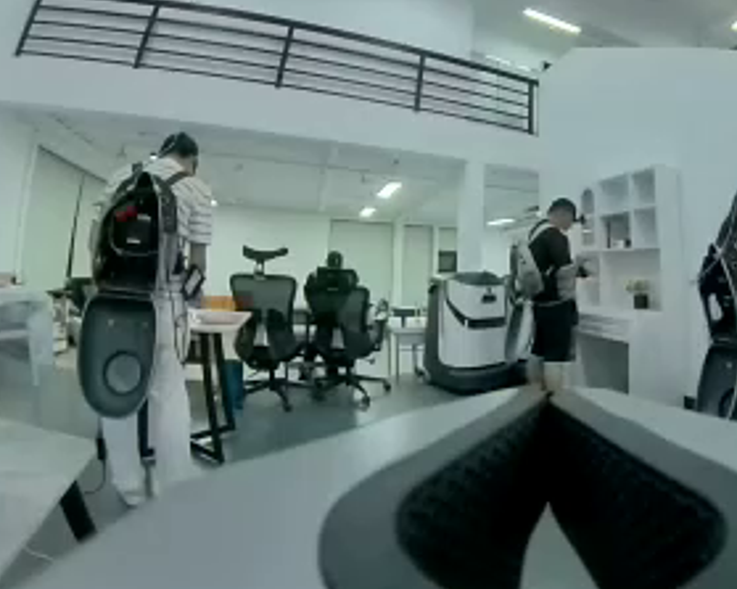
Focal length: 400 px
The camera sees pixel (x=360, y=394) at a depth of 3.76 m.
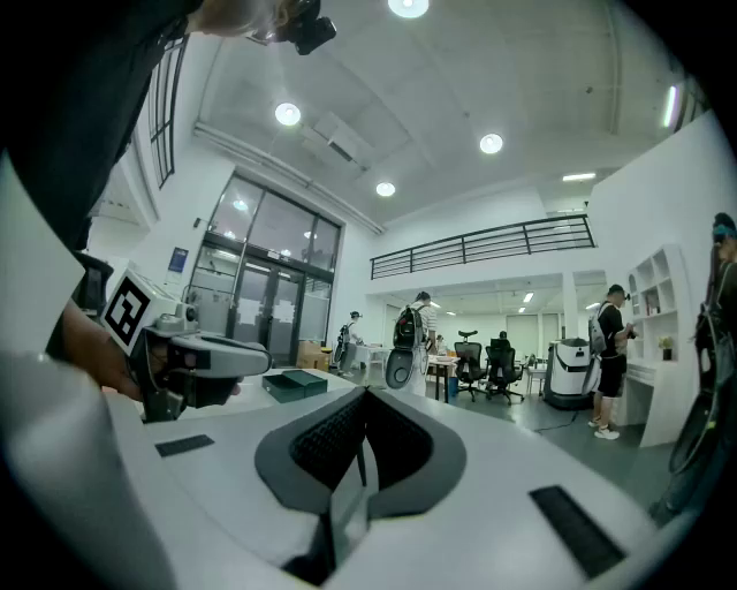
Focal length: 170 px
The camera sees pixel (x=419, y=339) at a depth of 1.88 m.
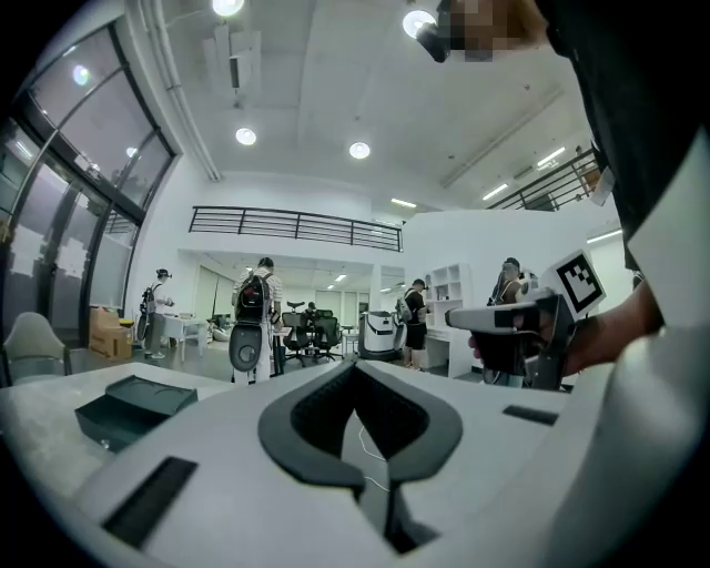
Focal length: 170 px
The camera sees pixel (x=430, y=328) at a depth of 2.92 m.
